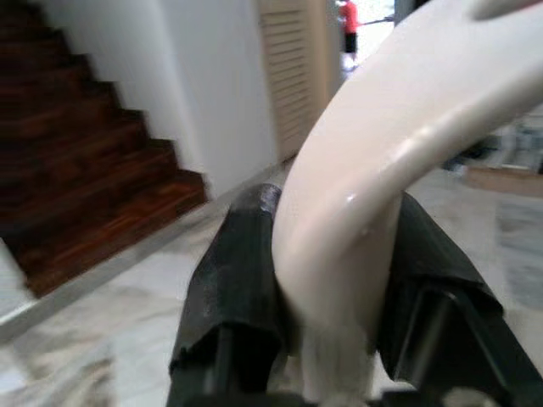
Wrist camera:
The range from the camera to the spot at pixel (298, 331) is 6.3 centimeters.
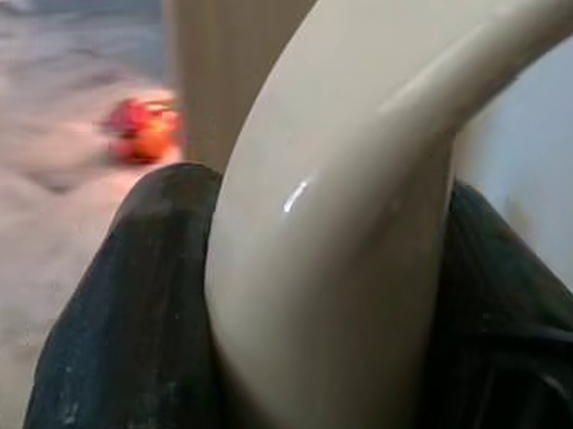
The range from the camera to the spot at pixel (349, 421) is 6.2 centimeters.
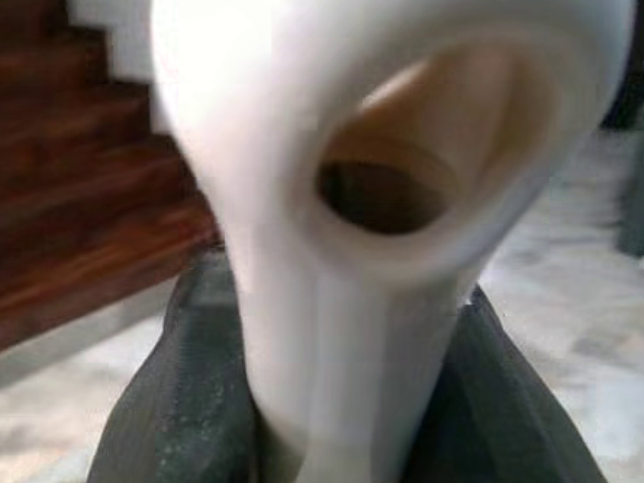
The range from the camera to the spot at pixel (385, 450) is 6.6 centimeters.
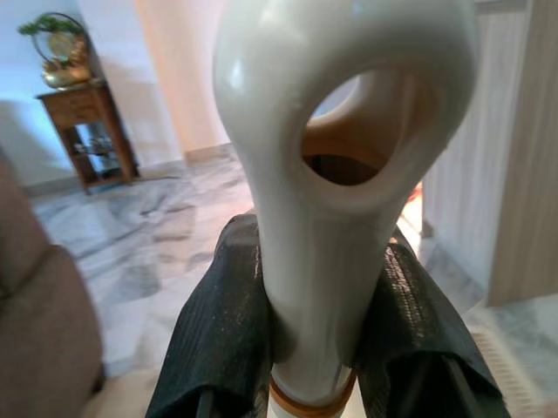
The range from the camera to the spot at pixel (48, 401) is 77.3 centimeters.
